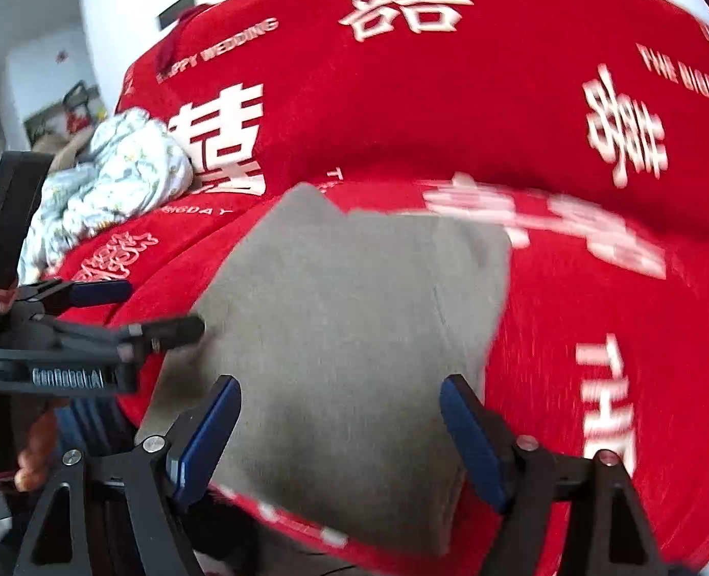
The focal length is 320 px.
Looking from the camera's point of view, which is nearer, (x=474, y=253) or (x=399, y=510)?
(x=399, y=510)

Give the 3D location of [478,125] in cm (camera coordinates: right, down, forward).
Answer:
(20.4, -26.5, 43.5)

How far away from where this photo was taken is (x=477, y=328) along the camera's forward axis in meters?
0.157

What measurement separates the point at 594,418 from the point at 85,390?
0.881ft

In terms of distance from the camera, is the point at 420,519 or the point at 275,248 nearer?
the point at 420,519

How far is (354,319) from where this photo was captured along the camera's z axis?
178 mm

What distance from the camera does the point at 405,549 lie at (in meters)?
0.107

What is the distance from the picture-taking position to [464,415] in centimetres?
8.9

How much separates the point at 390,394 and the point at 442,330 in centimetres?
4.5

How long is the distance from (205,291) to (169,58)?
0.887 m

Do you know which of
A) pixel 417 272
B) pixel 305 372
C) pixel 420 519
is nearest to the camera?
pixel 420 519

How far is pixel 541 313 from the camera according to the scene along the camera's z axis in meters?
0.212

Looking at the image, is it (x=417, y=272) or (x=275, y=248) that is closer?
(x=417, y=272)

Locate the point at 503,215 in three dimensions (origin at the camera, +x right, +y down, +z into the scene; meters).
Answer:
(0.195, -0.095, 0.371)

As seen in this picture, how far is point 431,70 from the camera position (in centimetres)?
43.2

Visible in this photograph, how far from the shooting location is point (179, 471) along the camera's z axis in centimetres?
6.0

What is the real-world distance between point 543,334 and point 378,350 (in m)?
0.130

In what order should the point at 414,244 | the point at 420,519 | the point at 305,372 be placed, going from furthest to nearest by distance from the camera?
the point at 414,244 → the point at 305,372 → the point at 420,519

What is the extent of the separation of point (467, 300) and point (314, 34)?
25.62 inches

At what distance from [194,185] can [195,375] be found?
75.0cm

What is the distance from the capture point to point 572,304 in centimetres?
21.4

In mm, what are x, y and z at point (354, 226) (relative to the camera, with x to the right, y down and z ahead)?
(0, -50, 257)

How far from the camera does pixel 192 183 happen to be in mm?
752
